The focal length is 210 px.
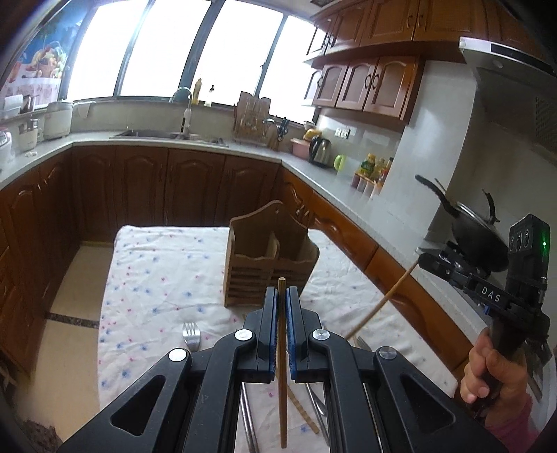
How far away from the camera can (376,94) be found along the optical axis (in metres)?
0.992

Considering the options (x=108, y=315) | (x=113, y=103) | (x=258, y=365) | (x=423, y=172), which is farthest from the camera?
(x=113, y=103)

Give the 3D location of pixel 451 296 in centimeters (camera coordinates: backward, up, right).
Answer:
(-43.3, -16.2, 46.2)

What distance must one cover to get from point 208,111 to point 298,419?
6.345 ft

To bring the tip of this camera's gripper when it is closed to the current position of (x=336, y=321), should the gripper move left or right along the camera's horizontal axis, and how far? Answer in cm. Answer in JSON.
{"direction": "right", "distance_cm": 12.4}

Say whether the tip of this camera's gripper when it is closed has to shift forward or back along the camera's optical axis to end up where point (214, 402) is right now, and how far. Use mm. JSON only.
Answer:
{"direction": "back", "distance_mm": 89}

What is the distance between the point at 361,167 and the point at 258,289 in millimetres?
1396

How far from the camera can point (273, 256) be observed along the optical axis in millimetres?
360

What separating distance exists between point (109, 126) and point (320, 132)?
190.2 centimetres

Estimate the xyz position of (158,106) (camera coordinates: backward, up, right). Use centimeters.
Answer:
(-135.9, 105.7, -97.9)

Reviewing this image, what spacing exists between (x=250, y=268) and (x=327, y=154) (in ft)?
5.235

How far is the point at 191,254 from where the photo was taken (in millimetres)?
503

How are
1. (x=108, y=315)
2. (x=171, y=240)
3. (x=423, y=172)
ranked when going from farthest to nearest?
1. (x=423, y=172)
2. (x=171, y=240)
3. (x=108, y=315)

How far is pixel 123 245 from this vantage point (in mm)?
452

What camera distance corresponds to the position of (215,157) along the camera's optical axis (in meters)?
1.228

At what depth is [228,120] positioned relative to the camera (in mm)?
1638

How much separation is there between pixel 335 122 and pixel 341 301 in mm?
1972

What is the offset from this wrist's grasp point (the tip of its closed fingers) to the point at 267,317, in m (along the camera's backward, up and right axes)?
(0.047, 0.002, -0.004)

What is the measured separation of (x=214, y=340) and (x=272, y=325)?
300mm

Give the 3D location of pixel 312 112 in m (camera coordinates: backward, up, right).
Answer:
(-2.063, 1.319, 0.360)

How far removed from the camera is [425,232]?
0.843 meters

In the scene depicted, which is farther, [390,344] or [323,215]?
[323,215]

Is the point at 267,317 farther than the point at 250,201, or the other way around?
the point at 250,201

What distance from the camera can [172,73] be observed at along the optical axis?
4.435 feet

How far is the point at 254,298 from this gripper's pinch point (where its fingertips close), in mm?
274

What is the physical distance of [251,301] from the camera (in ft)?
1.287
